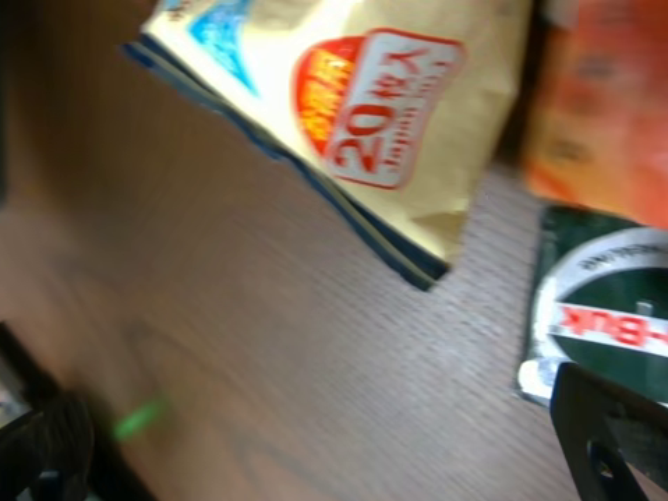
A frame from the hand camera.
Give the straight-line distance between the green packet located at 643,313 and the tool tip.
A: 12.4 cm
B: 8.4 cm
C: 3.9 cm
D: 5.7 cm
B: 8.4 cm
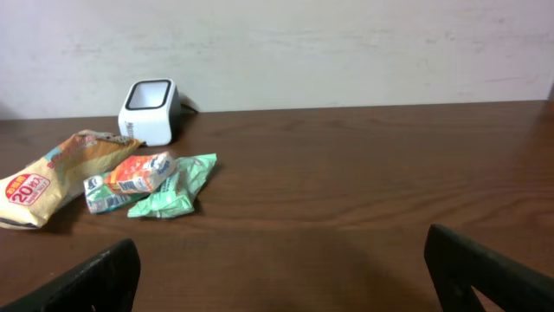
Give the straight-line distance between the white barcode scanner located at 149,120 and the tool tip.
A: 43.9 cm
B: 28.5 cm
A: 43.9 cm
